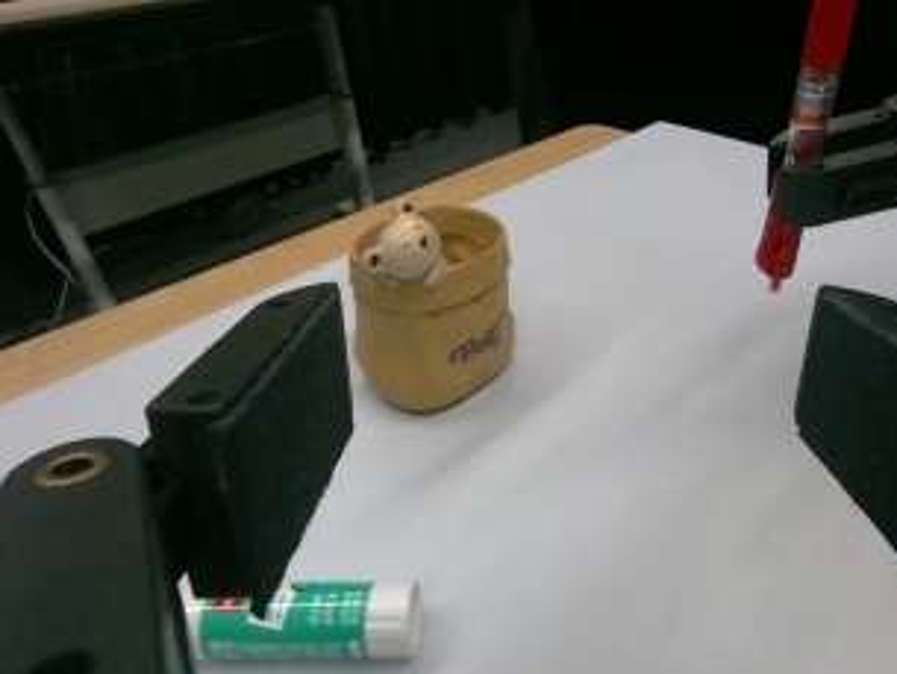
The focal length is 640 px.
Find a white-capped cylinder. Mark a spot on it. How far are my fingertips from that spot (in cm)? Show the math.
Where the fingertips would meet: pixel (557, 326), depth ≈ 10.8 cm
White-capped cylinder: pixel (333, 619), depth ≈ 21.3 cm
Forward = object depth − fingertip depth = 21.3 − 10.8 = 10.5 cm
Right of the fingertips ≈ -7.0 cm
Down from the fingertips ≈ 9.3 cm
Distance = √(forward² + right² + down²) = √(10.5² + (-7.0)² + 9.3²) = 15.7 cm
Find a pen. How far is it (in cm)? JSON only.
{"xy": [804, 125], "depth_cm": 20.7}
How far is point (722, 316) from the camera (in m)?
0.377
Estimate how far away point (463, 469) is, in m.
0.294
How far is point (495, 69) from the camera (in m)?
2.542
